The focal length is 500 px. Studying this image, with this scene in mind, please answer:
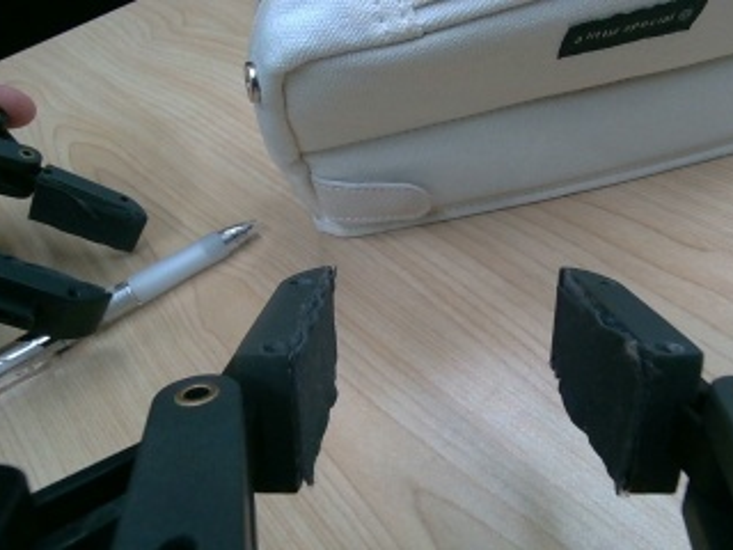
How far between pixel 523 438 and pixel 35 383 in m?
0.17

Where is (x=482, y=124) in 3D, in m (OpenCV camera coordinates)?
(0.038, -0.049, 0.159)

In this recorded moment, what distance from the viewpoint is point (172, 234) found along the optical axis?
8.88 inches

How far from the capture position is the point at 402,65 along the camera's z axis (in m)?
0.12

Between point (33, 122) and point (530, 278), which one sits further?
point (33, 122)

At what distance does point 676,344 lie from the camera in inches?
2.66

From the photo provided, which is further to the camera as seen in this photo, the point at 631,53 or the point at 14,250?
the point at 14,250

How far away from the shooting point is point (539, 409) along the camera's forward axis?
0.468 feet

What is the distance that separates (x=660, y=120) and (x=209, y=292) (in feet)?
0.59

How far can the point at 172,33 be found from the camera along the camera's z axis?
373 millimetres

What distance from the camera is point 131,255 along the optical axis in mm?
222

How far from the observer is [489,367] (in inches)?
6.08

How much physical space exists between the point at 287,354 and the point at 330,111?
3.49 inches

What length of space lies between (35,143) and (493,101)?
10.94 inches

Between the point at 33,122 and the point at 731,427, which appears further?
the point at 33,122

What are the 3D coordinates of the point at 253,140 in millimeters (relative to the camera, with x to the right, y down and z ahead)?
(-58, -69, 261)

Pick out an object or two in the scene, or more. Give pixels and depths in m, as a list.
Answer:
- pen (166, 269): 0.201 m
- case (562, 104): 0.157 m

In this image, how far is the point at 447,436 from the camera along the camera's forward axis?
14.3cm
